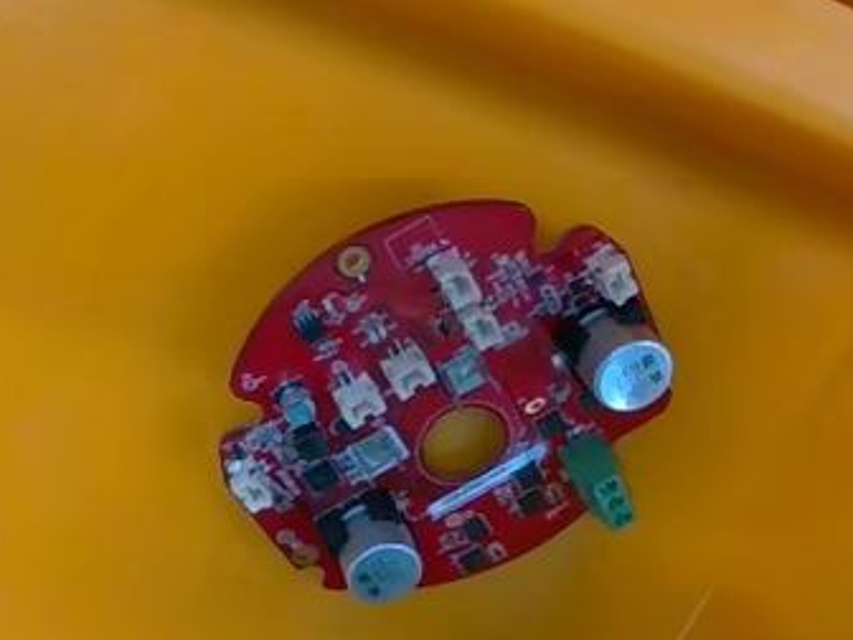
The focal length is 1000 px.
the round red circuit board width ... 89 mm
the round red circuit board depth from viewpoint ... 202 mm
